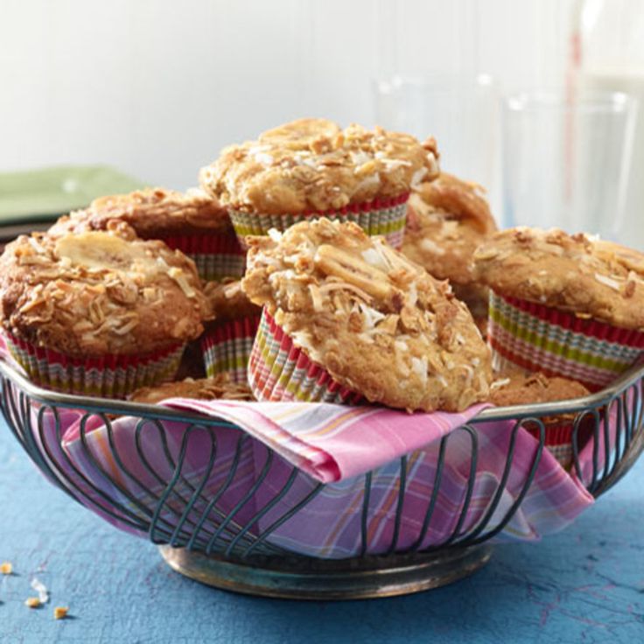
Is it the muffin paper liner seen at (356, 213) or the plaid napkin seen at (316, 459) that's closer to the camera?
the plaid napkin

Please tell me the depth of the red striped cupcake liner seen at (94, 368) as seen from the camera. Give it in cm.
approximately 70.7 cm

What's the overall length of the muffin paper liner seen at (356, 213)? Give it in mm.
approximately 67 mm

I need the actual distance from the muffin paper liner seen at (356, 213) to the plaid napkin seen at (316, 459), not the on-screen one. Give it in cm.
approximately 15.6 cm

